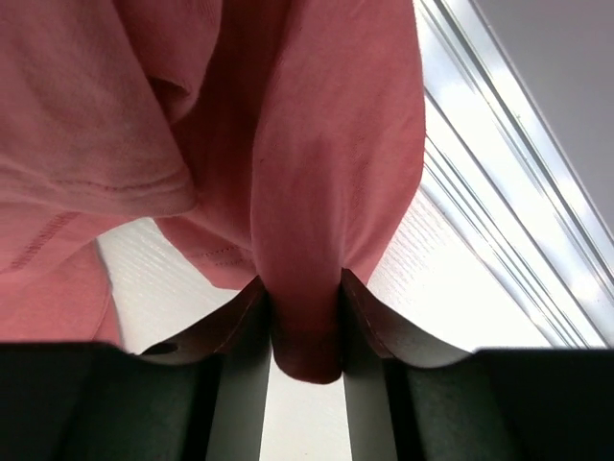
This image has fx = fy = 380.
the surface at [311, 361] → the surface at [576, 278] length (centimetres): 16
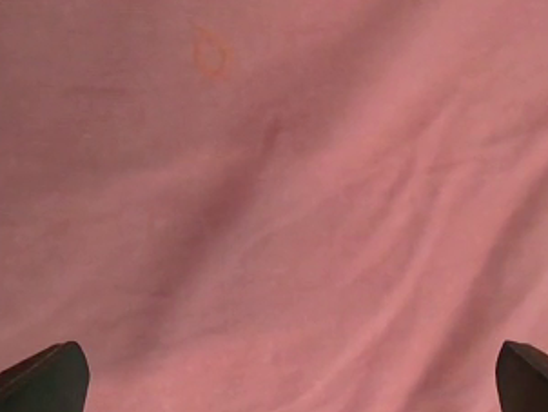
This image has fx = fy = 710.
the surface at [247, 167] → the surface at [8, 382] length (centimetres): 10
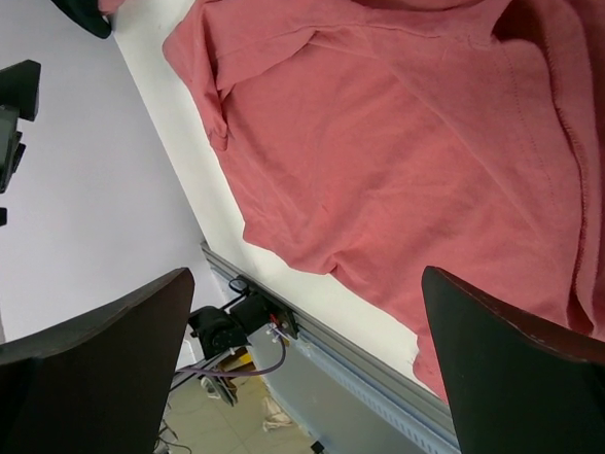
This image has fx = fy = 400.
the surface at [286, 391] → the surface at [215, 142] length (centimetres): 74
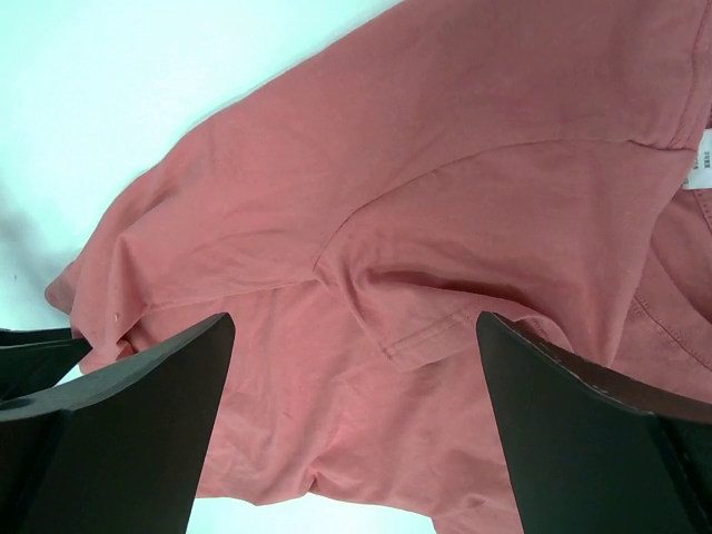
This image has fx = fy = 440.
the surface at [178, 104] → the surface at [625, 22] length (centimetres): 28
